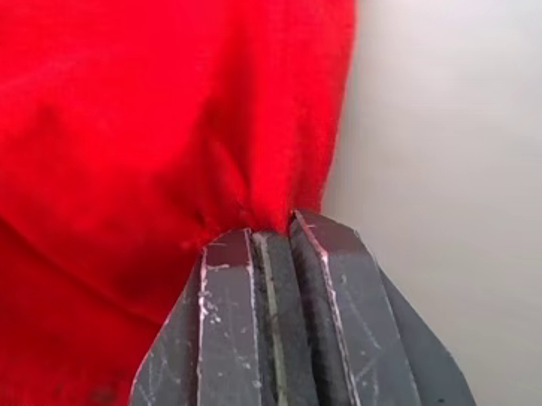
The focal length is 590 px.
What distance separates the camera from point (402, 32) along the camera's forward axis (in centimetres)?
13.5

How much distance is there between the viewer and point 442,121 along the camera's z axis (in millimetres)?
124

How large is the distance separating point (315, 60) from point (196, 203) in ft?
0.139

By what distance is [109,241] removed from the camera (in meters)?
0.095

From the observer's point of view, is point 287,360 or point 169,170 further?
point 169,170

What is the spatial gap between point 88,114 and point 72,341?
0.040 m

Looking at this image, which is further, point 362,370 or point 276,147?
point 276,147

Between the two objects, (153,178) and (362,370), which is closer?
(362,370)

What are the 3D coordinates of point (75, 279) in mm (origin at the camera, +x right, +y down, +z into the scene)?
(-32, 12, 93)

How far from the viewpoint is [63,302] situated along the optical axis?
9.0 cm

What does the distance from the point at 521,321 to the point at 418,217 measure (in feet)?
0.082

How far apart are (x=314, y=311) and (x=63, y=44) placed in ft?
0.251

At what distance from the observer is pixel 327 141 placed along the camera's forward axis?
107 mm

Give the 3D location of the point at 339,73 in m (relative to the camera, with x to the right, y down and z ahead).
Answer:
(0.013, -0.026, 0.119)

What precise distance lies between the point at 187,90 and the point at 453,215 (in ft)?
0.179

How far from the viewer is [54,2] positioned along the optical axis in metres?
0.119

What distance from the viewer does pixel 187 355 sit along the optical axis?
63 mm

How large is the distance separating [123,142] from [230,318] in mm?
47

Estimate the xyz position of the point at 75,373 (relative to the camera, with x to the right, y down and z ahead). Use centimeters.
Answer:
(-2.9, 2.5, 8.4)

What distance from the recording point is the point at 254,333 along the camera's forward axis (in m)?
0.063

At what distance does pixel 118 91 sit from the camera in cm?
10.6
